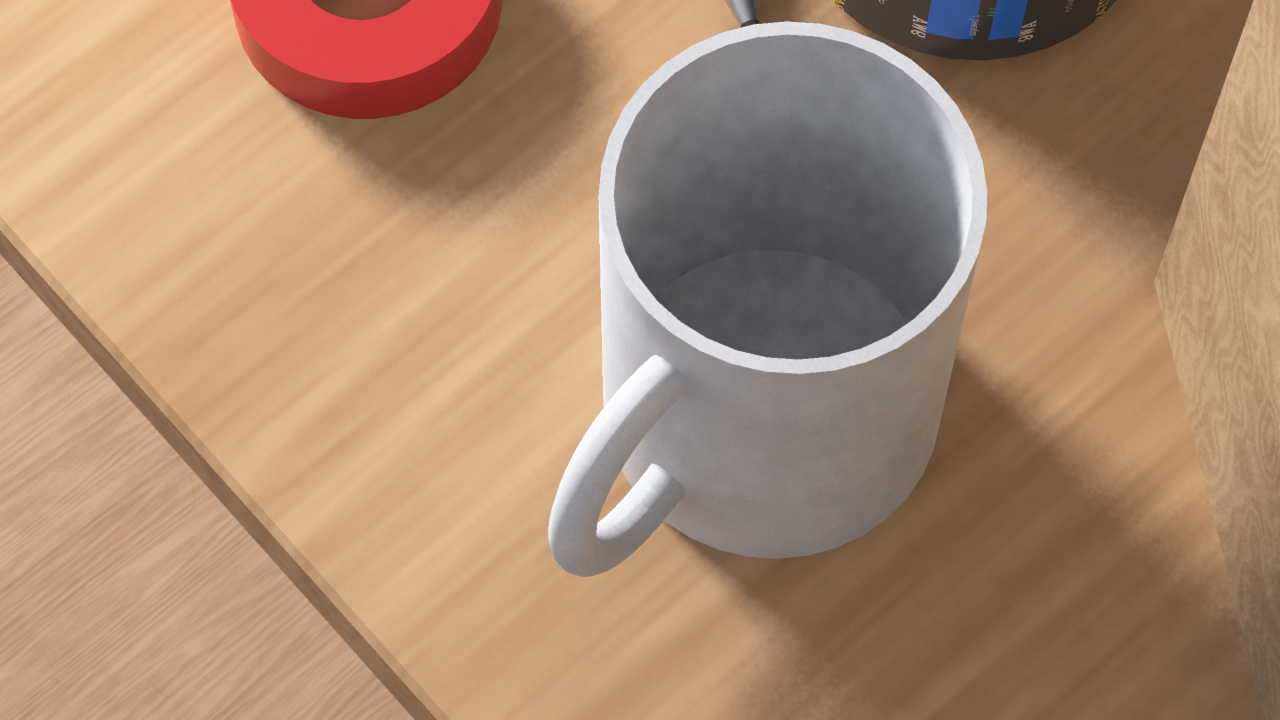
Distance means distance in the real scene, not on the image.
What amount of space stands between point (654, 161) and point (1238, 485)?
14.8 centimetres

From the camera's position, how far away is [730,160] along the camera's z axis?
0.74 metres

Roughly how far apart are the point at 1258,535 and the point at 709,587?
0.404 feet

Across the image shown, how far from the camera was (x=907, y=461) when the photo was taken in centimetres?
74.1

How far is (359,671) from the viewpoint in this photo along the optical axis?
1496 millimetres

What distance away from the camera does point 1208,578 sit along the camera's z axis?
762mm

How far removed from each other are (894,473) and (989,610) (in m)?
0.04

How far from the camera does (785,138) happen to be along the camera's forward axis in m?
0.73

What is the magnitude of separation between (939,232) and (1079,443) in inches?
3.08

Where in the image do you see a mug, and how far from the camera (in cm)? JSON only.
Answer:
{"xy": [773, 256], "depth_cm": 78.8}

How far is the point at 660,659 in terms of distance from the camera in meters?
0.76

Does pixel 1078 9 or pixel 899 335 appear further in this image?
pixel 1078 9

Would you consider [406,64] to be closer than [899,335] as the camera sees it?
No

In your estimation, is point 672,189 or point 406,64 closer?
point 672,189

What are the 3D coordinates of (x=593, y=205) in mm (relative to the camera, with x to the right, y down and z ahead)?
(-11, -37, 798)

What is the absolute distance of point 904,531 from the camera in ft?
2.52

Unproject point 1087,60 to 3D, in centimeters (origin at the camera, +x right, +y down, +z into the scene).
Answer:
(10.8, -7.2, 81.2)

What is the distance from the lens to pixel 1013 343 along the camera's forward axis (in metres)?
0.78
